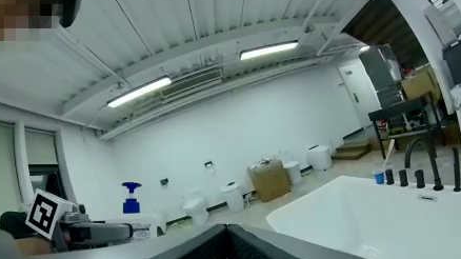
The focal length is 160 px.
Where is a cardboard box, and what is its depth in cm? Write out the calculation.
Pixel: (269, 178)
Edge pixels: (254, 185), (285, 173)
Apparent size = √((285 - 254)² + (185 - 173)²) = 33 px
Physical size ≈ 64.1 cm
Distance from the camera = focal length · physical size / apparent size = 160 · 64.1 / 33 = 310.8 cm
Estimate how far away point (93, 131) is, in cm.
314.2
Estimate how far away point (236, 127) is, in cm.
375.8
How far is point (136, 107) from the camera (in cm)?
342.0
